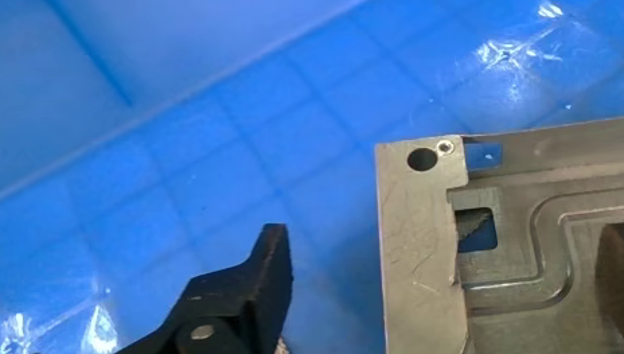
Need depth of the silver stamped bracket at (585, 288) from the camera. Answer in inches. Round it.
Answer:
The depth is 6 in.
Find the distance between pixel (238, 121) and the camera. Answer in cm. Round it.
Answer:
That's 27 cm.
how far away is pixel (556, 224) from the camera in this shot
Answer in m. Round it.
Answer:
Close to 0.17 m.
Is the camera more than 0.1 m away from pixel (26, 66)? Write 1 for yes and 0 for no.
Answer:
1
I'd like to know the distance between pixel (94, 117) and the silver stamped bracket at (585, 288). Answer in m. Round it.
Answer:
The distance is about 0.22 m.
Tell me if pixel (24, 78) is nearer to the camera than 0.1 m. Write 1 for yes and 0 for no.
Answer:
0
